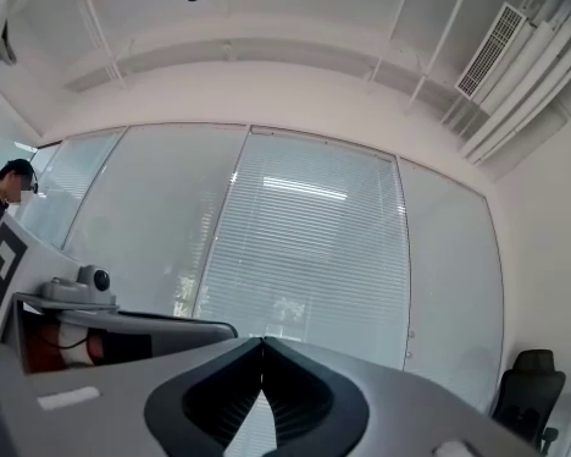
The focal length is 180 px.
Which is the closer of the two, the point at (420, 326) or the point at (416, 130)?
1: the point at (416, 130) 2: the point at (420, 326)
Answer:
2
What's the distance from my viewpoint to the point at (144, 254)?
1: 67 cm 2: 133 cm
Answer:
1
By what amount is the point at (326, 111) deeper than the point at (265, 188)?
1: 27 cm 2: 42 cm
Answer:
1
